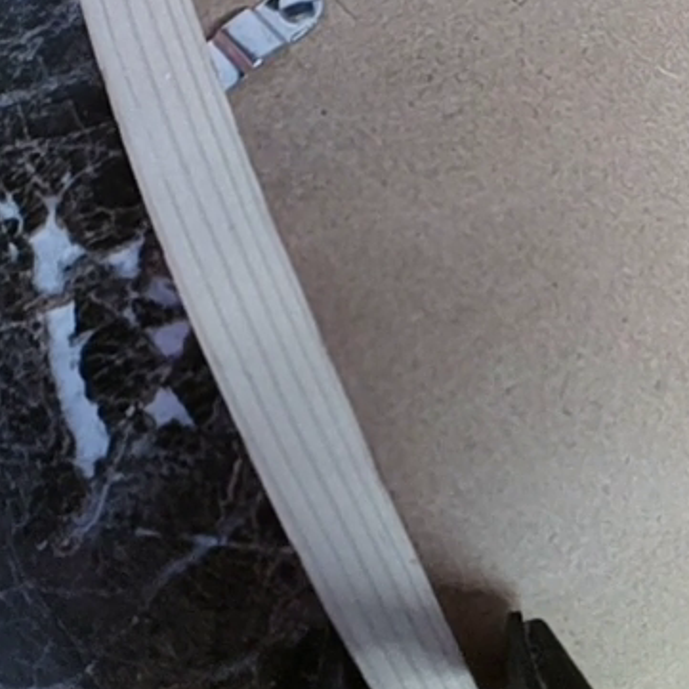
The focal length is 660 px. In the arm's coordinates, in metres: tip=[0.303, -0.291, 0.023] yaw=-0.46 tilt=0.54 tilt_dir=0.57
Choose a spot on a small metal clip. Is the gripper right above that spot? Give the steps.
Small metal clip: pixel (285, 16)
Spot straight below the gripper: (420, 641)
Gap right in the image ≈ -0.020 m
Gap up in the image ≈ 0.103 m
Image right, in the arm's axes = (cos(yaw), sin(yaw)) = (cos(-0.46), sin(-0.46)) = (0.896, -0.444)
Image up, in the arm's axes = (-sin(yaw), cos(yaw)) = (0.444, 0.896)
Move = gap right × image right + gap up × image up = -0.020 × (0.896, -0.444) + 0.103 × (0.444, 0.896) = (0.028, 0.101) m
Target = tip + move = (0.303, -0.291) + (0.028, 0.101) = (0.331, -0.190) m
Distance to move = √(0.028² + 0.101²) = 0.105 m
Lined up (within 0.02 m)? 0.105 ≥ 0.02, so no
